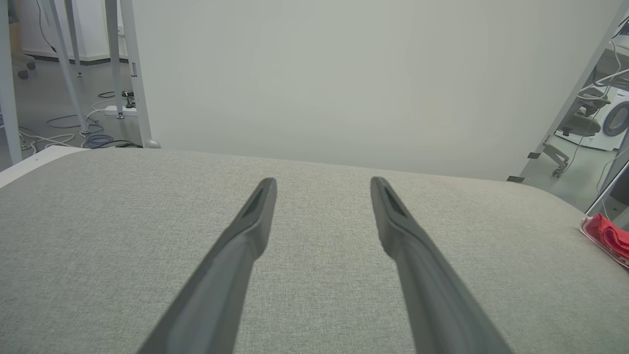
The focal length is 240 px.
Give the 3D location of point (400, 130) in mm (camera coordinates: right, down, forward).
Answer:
(251, -139, 696)

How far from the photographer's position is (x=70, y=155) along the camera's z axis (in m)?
0.405

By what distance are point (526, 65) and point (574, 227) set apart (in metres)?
0.433

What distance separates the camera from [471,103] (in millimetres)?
655

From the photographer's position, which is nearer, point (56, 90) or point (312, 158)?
point (312, 158)

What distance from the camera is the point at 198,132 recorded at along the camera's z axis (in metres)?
0.693

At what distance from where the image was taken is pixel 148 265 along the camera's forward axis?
0.762ft

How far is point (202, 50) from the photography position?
0.578 m

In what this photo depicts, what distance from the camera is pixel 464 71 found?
611 mm

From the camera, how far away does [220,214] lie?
0.305 meters

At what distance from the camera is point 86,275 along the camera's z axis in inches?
8.39

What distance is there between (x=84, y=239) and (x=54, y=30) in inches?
50.03

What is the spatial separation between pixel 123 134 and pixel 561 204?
173.7 centimetres

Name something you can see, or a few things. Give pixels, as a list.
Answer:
- garment (609, 235)

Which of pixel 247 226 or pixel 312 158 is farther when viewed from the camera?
pixel 312 158

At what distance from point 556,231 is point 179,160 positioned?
2.193 ft

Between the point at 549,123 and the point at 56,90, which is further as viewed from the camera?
the point at 56,90

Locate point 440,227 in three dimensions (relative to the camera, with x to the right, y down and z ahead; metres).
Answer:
(0.183, 0.074, 0.349)
